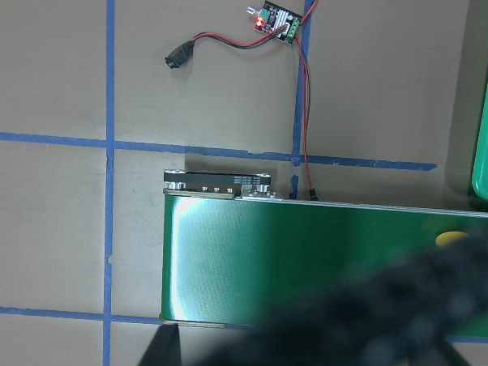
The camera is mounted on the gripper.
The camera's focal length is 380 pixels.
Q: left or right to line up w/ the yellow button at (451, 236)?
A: right
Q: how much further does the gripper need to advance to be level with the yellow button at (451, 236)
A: 0.275 m
